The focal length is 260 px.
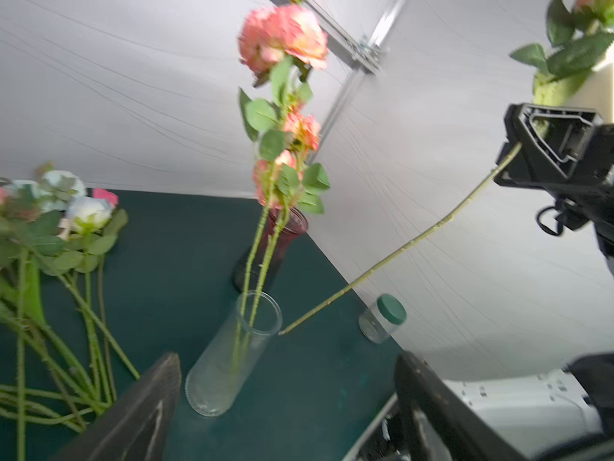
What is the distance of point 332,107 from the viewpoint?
929 mm

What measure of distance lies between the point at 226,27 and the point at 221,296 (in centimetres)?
57.1

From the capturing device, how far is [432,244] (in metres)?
0.775

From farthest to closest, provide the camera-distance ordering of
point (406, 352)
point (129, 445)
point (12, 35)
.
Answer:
point (12, 35) > point (406, 352) > point (129, 445)

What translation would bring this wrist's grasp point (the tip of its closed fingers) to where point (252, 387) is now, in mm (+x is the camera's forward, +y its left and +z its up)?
(372, 93, -218)

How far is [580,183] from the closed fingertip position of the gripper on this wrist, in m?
0.303

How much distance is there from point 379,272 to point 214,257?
532mm

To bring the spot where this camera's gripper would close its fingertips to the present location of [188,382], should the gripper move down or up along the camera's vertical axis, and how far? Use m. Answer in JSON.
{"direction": "down", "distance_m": 0.180}

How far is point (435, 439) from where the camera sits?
0.083 m

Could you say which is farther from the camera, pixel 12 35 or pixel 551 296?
pixel 551 296

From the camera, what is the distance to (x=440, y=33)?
752 mm

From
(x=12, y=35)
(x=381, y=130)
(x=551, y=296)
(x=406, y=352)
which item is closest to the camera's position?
(x=406, y=352)

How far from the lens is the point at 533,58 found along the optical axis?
0.247 m

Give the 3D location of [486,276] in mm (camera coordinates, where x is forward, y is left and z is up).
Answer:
(699, -453, -108)

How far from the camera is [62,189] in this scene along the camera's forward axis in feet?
1.496

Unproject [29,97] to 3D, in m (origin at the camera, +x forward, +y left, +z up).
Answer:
(0.435, 0.523, 0.234)

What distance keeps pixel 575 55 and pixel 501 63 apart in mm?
559

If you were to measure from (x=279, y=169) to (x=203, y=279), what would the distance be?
0.382 m

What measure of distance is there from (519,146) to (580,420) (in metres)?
0.412

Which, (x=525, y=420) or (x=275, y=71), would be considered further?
(x=525, y=420)

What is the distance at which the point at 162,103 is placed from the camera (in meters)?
0.579

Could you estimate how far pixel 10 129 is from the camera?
0.446 m

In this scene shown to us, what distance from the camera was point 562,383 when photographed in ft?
1.458

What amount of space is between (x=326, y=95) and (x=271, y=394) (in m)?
0.825

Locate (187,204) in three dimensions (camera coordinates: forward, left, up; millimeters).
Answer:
(730, 354, 72)

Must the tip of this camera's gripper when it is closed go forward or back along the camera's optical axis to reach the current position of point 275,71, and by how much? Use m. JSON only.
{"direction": "forward", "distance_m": 0.160}

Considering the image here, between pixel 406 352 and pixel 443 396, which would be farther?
pixel 406 352
